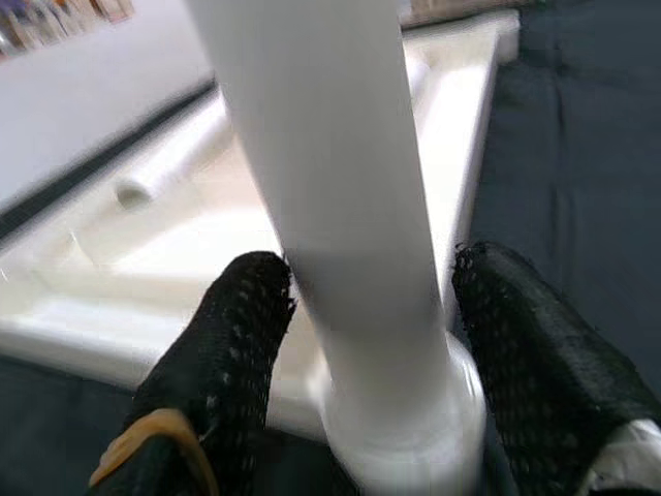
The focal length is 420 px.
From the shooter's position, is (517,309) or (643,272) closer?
(517,309)

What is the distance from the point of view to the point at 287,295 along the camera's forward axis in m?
0.089

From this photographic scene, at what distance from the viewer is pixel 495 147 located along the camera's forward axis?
0.320m

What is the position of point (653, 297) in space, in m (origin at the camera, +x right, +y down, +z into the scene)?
(0.139, 0.024, 0.178)

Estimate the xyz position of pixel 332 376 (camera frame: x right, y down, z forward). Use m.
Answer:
(0.000, 0.037, 0.115)

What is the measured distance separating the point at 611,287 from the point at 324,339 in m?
0.156

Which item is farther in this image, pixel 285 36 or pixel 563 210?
pixel 563 210

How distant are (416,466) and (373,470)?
12 millimetres

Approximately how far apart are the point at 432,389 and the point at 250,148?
76 mm

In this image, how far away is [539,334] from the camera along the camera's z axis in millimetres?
63

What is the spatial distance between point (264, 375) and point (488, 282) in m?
0.044

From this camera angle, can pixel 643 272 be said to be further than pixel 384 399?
Yes

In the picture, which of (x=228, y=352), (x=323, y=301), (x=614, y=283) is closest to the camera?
(x=228, y=352)

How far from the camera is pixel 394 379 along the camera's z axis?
0.102m

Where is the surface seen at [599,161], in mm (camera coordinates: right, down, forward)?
(178, -53, 274)

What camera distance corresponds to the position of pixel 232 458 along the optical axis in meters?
0.060

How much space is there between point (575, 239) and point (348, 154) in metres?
0.195

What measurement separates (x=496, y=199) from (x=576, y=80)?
22.4cm

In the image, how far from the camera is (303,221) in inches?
3.28

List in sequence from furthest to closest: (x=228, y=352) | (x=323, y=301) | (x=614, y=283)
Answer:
(x=614, y=283)
(x=323, y=301)
(x=228, y=352)

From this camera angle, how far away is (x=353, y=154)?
0.075 m

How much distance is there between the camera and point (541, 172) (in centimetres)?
28.0

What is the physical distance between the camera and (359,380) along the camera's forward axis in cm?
10.5
